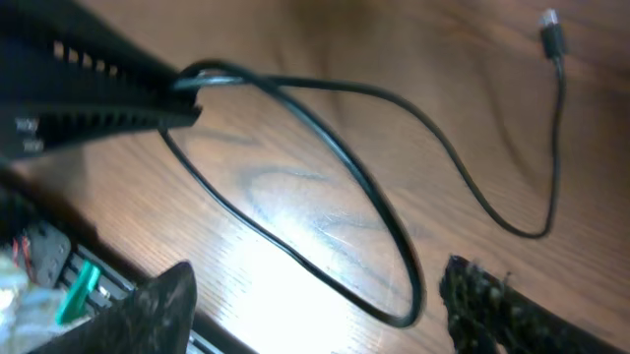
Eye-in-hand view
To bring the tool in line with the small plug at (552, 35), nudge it right.
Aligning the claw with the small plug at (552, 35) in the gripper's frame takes 8.3 in right and 2.7 in up.
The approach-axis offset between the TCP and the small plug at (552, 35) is 9.2 in.
